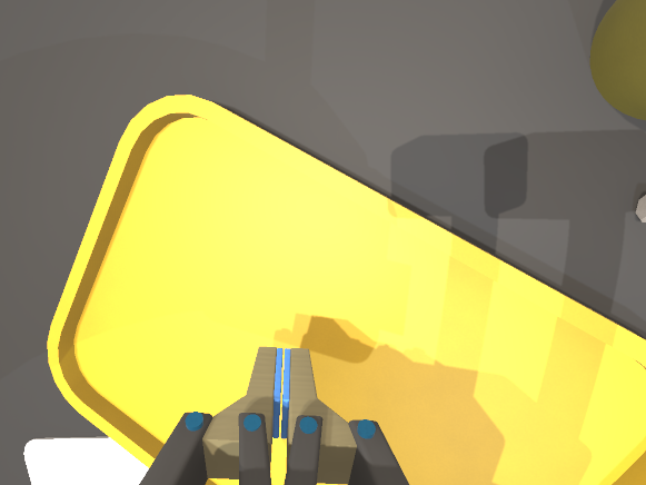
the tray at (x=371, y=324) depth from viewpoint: 15.3 cm
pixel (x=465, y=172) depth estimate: 14.3 cm
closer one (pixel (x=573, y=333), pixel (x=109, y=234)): Pixel (x=573, y=333)
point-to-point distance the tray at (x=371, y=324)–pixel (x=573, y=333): 6.9 cm
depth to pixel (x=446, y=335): 14.8 cm
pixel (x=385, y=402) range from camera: 15.6 cm
